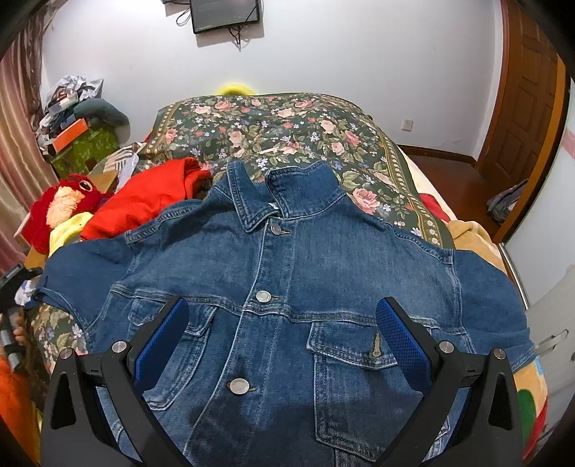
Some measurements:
pixel of the red garment ... (143, 201)
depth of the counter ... Counter not visible.
the blue denim jacket near (287, 287) distance from viewpoint ... 236 mm.
the point at (322, 81) vs the point at (356, 379) nearer camera ... The point at (356, 379).
distance from the flowered bedspread near (273, 129) to the point at (186, 141) ... 233 mm.
